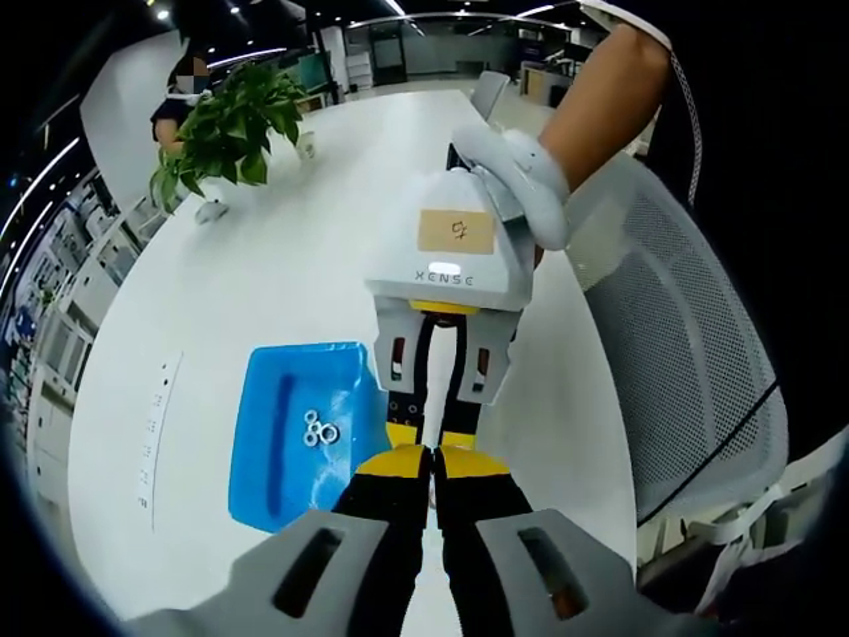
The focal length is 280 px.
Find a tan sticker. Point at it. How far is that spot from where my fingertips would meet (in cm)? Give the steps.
Where the fingertips would meet: pixel (437, 451), depth ≈ 11.6 cm
Tan sticker: pixel (446, 231), depth ≈ 9.1 cm
Ahead = object depth - fingertip depth = 9.1 - 11.6 = -2.5 cm
Right of the fingertips ≈ 0.2 cm
Down from the fingertips ≈ -8.8 cm
Straight-line distance = √(ahead² + right² + down²) = √((-2.5)² + 0.2² + (-8.8)²) = 9.2 cm
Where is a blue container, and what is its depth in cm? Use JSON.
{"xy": [281, 478], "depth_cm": 20.9}
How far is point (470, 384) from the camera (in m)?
0.162
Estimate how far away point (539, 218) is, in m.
0.089
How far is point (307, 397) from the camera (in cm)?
25.8
